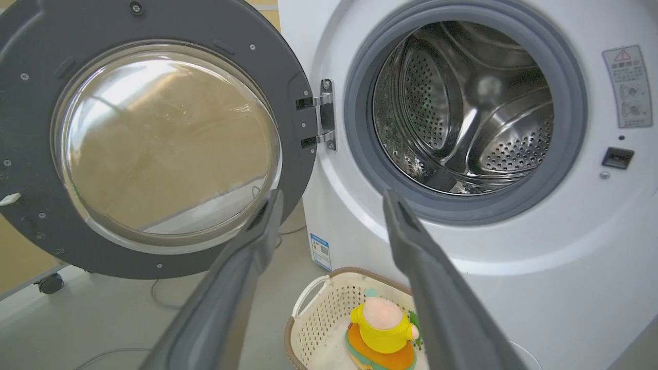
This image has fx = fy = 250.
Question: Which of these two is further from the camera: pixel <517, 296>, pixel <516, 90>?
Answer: Pixel <516, 90>, by depth.

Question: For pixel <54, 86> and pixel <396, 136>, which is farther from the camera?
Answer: Pixel <396, 136> is farther.

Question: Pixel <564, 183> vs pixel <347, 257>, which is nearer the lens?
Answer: Pixel <564, 183> is nearer the lens.

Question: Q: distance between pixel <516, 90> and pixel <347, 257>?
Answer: About 57.8 centimetres.

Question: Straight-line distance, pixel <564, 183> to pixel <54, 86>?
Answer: Close to 62.1 centimetres.

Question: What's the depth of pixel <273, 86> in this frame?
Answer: Around 40.8 centimetres.

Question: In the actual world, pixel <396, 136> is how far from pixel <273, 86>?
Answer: Close to 49.8 centimetres.

